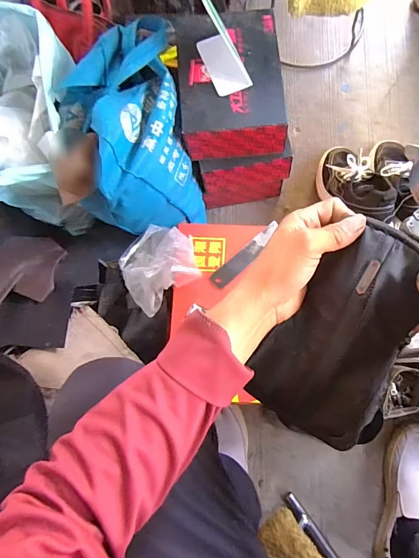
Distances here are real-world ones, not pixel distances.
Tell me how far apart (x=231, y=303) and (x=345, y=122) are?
675 mm

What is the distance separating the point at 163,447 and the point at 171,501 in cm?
10.3

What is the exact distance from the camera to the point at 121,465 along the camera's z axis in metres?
0.262

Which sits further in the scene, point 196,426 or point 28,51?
point 28,51

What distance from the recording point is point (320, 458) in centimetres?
65.0

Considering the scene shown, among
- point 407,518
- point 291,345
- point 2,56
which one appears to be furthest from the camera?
point 2,56

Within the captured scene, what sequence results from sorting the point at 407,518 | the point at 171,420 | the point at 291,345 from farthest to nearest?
the point at 407,518, the point at 291,345, the point at 171,420

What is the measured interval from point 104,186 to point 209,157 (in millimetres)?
191

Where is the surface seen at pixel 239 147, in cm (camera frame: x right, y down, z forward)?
(6.0, -22.1, 61.3)

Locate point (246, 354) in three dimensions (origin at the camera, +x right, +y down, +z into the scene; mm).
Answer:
(37, 70, 312)

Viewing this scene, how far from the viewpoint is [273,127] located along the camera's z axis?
0.562 metres

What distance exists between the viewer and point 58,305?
1.887ft

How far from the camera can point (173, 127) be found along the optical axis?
0.578m

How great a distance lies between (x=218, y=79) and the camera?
580 millimetres

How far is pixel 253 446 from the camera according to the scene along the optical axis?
66.2cm

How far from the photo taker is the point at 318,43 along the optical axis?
0.818 metres

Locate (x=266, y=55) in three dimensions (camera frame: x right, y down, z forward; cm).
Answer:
(9.9, -35.7, 58.4)

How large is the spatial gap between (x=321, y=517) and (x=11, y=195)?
78.4 centimetres

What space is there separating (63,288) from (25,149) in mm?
227

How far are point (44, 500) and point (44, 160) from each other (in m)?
0.531

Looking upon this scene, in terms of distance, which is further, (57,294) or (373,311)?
(57,294)

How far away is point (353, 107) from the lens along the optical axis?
2.566 ft

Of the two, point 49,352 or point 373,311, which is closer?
point 373,311
